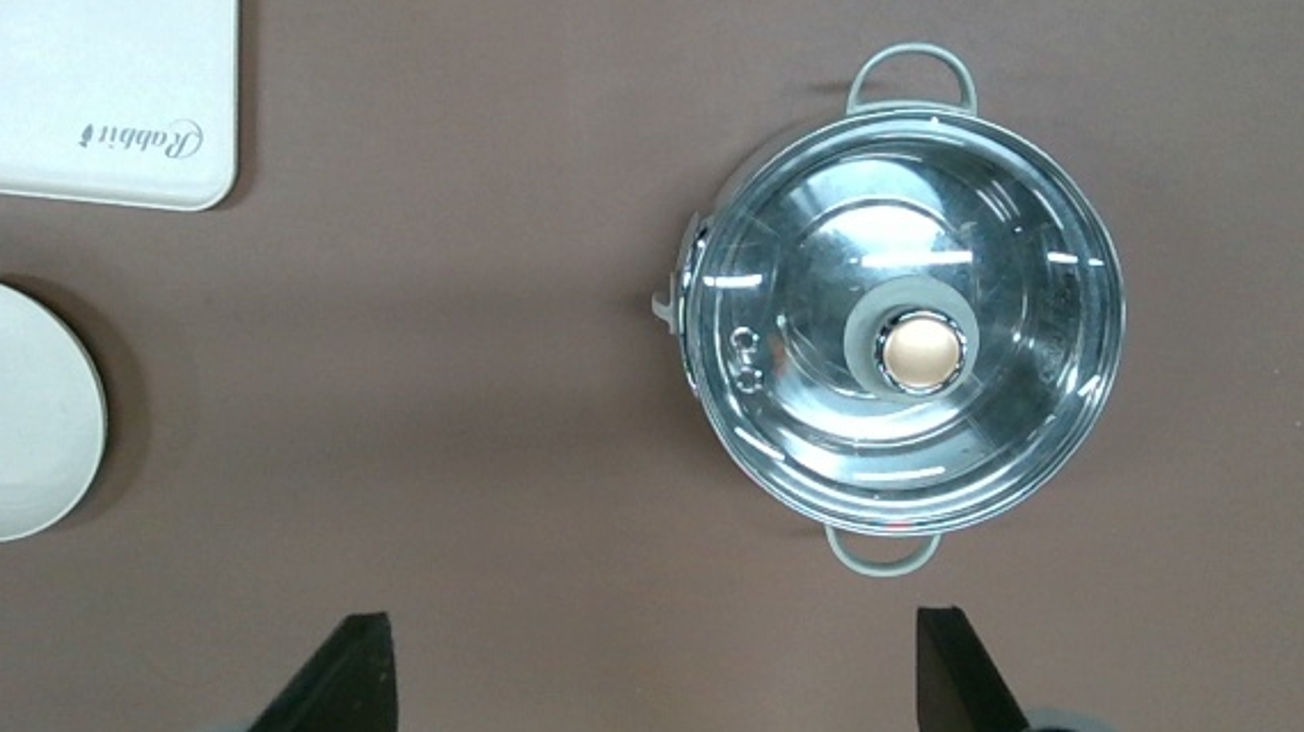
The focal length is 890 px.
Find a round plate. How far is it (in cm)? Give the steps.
Pixel: (21, 408)
Edge pixels: (43, 305), (43, 529)
Span in pixels = 529 - 305 = 224 px
Real span ≈ 16.6 cm
Depth = focal length · real span / span in pixels = 890 · 16.6 / 224 = 66.0 cm
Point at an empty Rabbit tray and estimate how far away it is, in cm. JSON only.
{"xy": [97, 37], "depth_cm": 60.3}
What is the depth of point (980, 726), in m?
0.11
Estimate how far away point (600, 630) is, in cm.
65.8
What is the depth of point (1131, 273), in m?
0.60
